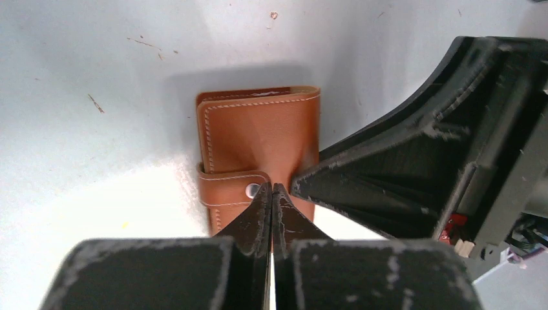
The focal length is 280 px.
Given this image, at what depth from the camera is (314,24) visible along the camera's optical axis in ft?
0.54

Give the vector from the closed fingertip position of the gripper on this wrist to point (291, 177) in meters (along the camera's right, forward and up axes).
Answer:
(0.011, 0.019, 0.005)

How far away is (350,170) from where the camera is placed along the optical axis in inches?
5.88

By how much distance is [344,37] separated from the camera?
0.573 feet

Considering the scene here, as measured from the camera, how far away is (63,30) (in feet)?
0.41

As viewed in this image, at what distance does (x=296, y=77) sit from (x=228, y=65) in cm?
4.4

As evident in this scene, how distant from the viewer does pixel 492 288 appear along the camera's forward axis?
40.4 centimetres

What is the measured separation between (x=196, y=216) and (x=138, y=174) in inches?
1.83

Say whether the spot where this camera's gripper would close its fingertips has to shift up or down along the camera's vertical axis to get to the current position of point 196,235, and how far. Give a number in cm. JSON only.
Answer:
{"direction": "down", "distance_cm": 3.7}

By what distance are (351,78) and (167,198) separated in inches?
5.67

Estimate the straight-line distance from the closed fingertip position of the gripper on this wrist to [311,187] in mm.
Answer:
27

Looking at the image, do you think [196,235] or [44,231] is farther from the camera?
[196,235]

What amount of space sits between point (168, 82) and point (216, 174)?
0.06 meters

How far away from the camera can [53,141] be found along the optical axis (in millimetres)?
138

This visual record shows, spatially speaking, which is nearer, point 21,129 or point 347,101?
point 21,129

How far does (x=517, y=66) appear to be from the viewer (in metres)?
0.10

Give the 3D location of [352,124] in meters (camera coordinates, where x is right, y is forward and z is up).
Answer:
(0.056, 0.203, 0.023)

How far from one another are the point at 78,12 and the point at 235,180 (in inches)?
4.22

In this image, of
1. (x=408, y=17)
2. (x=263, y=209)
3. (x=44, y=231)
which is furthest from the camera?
(x=408, y=17)

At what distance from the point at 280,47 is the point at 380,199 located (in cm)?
10.3

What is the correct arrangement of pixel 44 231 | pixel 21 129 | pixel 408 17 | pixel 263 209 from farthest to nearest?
1. pixel 408 17
2. pixel 44 231
3. pixel 21 129
4. pixel 263 209

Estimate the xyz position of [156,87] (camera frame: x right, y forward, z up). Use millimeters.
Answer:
(-63, 147, 36)

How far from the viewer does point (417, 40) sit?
0.20 m

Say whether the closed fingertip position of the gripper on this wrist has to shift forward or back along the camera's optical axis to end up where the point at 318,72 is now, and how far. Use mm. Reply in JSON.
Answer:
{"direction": "forward", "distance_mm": 28}

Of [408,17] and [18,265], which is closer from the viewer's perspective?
[18,265]

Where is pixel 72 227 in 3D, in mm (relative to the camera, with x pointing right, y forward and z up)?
(-116, 158, -41)

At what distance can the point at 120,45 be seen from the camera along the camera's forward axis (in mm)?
134
